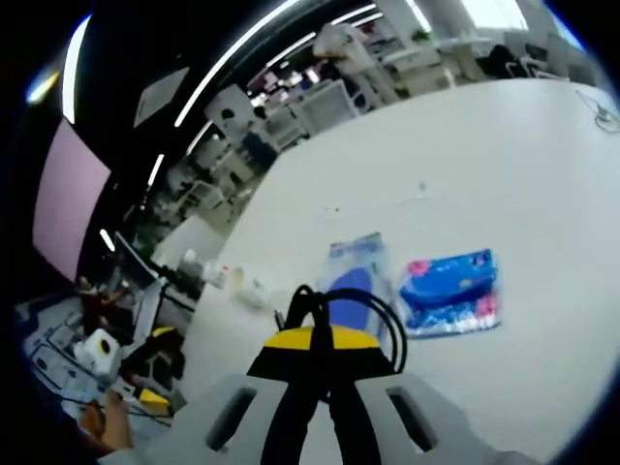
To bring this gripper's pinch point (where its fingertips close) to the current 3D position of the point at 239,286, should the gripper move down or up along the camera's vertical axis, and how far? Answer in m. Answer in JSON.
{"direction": "down", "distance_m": 0.041}

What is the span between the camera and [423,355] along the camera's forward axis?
0.195m

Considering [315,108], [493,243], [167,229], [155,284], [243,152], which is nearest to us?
[493,243]

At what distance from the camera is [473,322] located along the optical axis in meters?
0.178

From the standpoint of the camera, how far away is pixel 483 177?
0.277 meters

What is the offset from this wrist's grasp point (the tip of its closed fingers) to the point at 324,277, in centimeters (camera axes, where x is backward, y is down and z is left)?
(-22.0, 1.6, 0.5)

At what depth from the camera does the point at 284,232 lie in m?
0.541

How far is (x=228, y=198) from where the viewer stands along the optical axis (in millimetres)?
3122

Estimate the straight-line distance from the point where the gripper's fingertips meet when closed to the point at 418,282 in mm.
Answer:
171

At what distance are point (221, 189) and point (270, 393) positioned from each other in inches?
138.46

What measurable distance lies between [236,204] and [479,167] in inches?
137.72

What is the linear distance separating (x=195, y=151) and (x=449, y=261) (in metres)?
5.787

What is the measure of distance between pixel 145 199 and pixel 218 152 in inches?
96.18

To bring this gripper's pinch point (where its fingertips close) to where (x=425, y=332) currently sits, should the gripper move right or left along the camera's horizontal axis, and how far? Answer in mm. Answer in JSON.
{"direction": "right", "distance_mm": 118}

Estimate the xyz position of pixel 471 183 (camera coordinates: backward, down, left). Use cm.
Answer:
(-28.9, -9.5, -27.3)

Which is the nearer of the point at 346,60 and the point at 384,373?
the point at 384,373

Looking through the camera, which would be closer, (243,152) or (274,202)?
(274,202)

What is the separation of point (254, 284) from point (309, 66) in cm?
317.3

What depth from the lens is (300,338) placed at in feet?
0.287

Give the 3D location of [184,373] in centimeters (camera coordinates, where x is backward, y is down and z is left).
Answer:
(-42.0, 42.3, 41.7)

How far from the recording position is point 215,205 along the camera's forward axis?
2.991 m

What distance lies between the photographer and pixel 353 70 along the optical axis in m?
1.706

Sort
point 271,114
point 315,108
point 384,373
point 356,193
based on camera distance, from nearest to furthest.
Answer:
1. point 384,373
2. point 356,193
3. point 315,108
4. point 271,114

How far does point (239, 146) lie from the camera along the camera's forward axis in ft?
11.218

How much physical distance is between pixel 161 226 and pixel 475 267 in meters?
5.985

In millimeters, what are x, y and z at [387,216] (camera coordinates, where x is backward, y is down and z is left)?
(-368, -37, -125)

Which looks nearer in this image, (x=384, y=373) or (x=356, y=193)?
(x=384, y=373)
